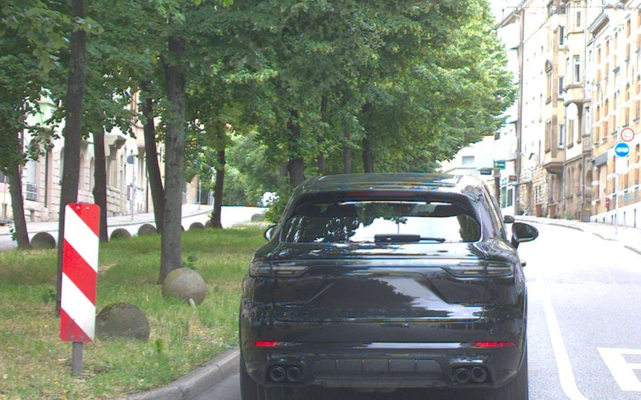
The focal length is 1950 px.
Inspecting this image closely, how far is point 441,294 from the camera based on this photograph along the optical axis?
39.9ft

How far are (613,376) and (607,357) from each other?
6.11ft

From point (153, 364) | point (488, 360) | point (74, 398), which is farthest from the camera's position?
point (153, 364)

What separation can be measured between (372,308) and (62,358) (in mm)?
3351

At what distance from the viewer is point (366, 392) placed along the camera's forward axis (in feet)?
40.4

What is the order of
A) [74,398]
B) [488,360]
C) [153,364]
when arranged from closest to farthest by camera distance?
1. [488,360]
2. [74,398]
3. [153,364]

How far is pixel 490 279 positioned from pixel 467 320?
0.30m

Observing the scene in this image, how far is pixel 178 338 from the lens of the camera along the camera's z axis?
17.0 meters

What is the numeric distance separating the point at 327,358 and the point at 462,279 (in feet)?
3.21

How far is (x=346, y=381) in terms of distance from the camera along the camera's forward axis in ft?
39.8

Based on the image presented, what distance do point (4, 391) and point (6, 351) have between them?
2.37 metres

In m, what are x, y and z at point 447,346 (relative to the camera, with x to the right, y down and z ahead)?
(0.79, 0.91, 12.12)

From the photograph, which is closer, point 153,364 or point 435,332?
point 435,332

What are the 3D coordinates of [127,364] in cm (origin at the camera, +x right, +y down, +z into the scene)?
(-146, 124, 1474)

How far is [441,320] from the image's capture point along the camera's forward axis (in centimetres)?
1218

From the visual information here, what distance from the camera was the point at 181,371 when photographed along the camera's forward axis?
1477 cm

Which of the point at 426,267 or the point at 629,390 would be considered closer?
the point at 426,267

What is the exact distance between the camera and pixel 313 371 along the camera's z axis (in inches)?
483

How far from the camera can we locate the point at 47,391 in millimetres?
12920

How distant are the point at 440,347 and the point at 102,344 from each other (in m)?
3.10

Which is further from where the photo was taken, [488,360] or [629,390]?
[629,390]

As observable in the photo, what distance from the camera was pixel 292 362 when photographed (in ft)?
40.4

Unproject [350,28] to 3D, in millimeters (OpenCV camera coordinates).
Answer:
(438, -2506, 28604)
